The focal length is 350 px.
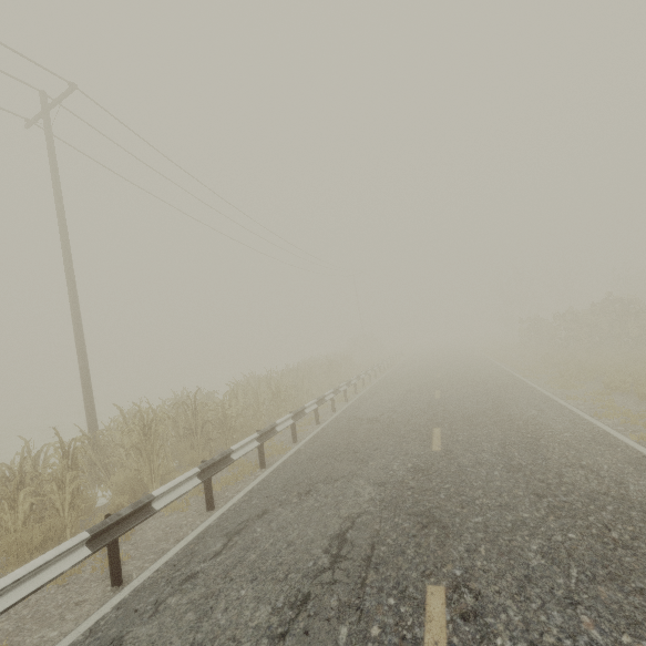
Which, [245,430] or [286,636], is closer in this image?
[286,636]

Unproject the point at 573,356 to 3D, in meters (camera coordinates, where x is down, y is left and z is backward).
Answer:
(1.99, -14.17, -19.57)

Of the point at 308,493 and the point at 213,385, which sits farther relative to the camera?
the point at 213,385

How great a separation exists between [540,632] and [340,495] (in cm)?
342

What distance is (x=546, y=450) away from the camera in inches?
260

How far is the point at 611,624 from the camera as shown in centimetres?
274

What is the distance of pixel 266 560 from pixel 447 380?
14222 mm

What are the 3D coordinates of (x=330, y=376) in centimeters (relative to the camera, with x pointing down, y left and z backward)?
(328, -50, -2098)

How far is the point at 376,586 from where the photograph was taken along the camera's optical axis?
3.54 meters

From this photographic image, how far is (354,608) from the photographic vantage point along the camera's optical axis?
10.8ft

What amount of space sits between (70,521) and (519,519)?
7094 millimetres

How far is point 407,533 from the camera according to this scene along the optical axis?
4.41 metres

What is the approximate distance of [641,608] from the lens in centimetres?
285

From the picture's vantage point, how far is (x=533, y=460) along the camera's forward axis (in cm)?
619

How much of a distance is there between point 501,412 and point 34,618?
1014cm

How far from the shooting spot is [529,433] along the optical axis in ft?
25.2

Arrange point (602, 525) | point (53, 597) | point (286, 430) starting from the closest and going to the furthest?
point (602, 525) → point (53, 597) → point (286, 430)

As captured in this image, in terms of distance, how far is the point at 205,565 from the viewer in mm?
4464

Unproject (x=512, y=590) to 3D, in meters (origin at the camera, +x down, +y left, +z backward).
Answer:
(2.54, -1.80, -3.23)

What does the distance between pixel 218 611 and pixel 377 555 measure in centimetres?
178

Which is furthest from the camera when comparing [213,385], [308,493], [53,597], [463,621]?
[213,385]
